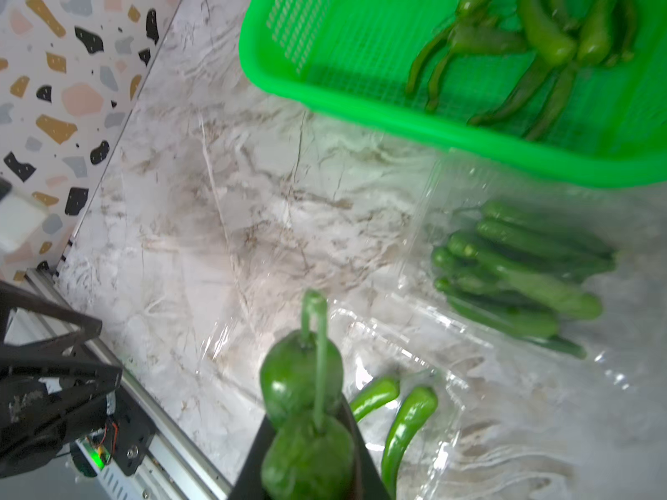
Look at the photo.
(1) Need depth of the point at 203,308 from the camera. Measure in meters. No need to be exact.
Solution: 0.36 m
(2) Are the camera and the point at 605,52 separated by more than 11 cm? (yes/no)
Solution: yes
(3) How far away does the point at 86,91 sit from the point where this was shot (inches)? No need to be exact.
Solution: 18 in
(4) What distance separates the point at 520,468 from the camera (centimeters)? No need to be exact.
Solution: 25 cm
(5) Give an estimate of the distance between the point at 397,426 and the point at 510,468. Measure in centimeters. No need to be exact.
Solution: 10 cm
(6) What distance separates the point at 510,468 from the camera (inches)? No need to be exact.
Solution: 10 in
